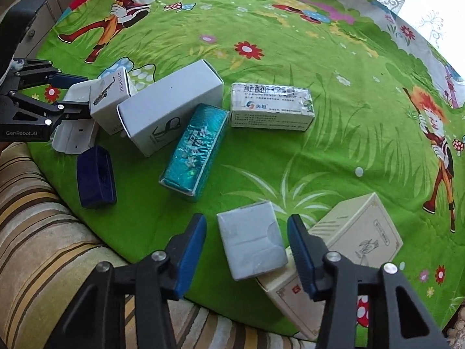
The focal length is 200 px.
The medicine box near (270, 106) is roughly 41 millimeters across.
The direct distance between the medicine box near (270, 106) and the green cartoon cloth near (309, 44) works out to 165 millimeters.
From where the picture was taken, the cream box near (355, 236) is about 106 millimeters away.
